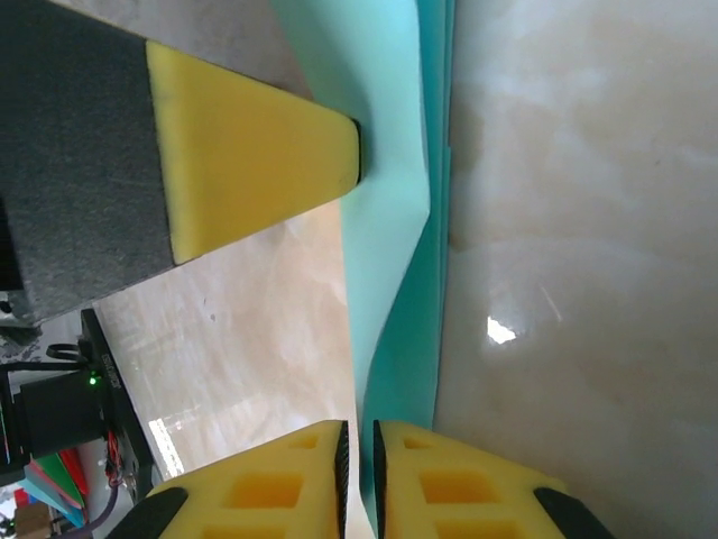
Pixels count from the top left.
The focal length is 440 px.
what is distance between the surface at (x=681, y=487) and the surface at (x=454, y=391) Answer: 0.040 meters
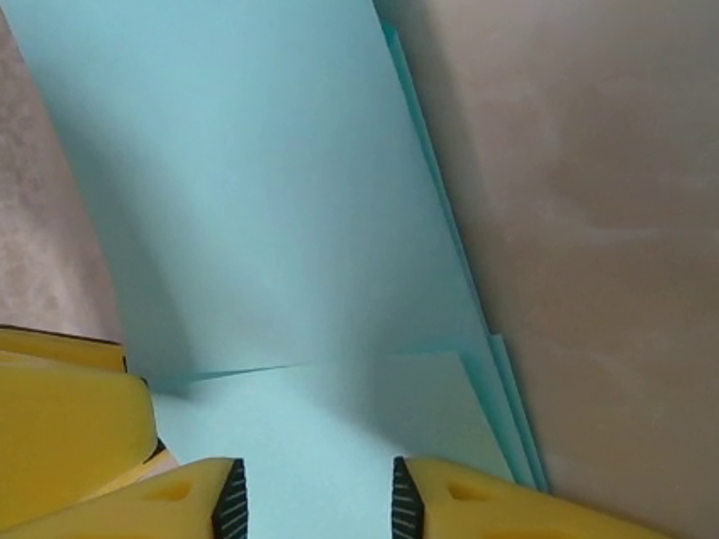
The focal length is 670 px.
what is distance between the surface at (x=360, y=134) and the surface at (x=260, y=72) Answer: 0.023 meters
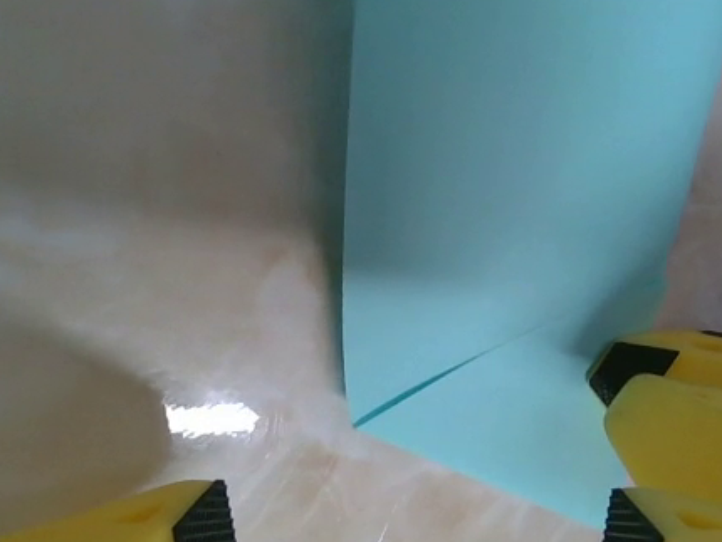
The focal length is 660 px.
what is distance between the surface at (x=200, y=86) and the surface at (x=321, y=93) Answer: 0.018 meters
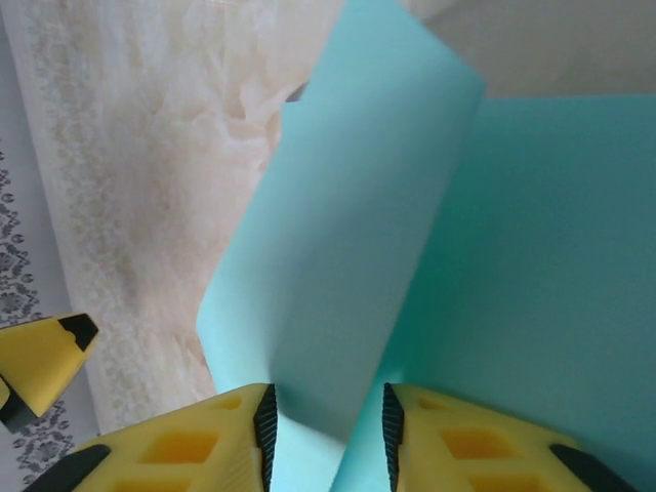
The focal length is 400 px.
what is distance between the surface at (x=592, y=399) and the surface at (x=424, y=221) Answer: 0.040 meters
